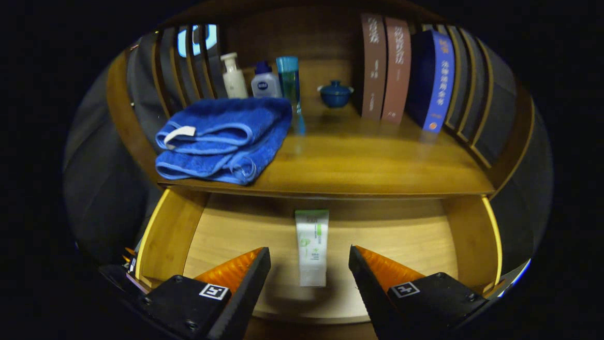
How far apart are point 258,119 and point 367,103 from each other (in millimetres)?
197

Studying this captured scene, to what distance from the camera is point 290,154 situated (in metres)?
0.217

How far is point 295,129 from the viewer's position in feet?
0.886

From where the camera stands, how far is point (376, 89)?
238mm

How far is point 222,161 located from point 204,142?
42mm

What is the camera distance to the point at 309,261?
0.201 metres

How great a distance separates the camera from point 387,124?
26.8cm

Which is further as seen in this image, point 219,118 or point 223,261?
point 223,261

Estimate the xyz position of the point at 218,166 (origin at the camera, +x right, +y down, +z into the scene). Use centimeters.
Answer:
(-9.1, -0.5, 17.0)

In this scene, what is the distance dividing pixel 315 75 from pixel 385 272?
45.3 centimetres

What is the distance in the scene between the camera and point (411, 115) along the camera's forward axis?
0.972ft

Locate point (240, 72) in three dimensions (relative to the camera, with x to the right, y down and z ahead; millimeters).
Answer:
(-127, -232, 277)

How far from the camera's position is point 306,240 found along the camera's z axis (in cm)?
22.5

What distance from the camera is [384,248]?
0.692 ft

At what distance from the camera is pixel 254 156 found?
0.587ft

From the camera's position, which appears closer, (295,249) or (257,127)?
(257,127)

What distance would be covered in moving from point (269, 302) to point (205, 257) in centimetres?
14.5

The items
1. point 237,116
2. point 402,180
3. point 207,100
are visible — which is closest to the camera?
point 402,180

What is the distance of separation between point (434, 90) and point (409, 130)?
10.6 centimetres

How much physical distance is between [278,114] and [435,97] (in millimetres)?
265

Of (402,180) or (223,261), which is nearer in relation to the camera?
(402,180)

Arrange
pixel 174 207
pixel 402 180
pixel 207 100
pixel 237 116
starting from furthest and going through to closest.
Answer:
pixel 207 100 → pixel 174 207 → pixel 237 116 → pixel 402 180

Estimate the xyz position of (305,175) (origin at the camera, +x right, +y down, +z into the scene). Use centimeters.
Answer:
(0.4, 0.6, 18.4)
